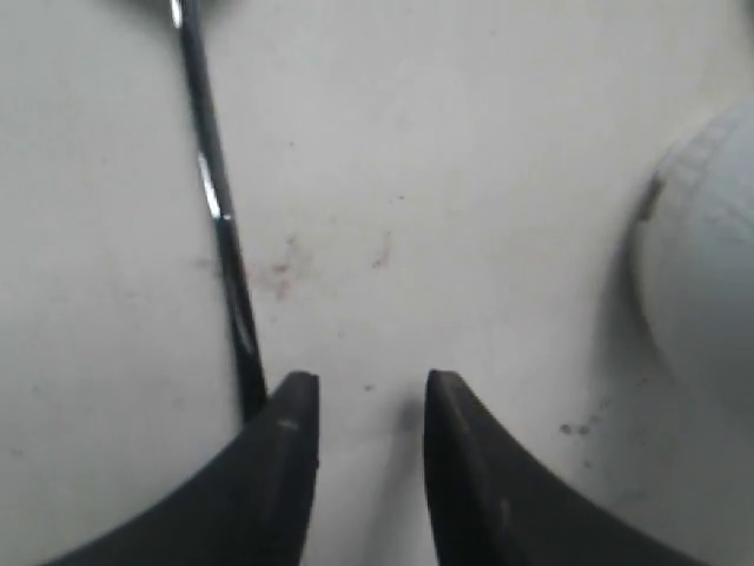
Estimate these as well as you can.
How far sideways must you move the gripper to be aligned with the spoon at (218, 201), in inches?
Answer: 1.2 inches to the left
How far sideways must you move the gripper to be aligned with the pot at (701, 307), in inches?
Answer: 2.5 inches to the right
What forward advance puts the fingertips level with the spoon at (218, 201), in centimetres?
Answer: 0.7 centimetres
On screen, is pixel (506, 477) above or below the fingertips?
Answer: below
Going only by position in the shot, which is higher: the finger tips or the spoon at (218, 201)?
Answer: the spoon at (218, 201)
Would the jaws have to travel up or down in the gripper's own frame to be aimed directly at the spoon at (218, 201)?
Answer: up
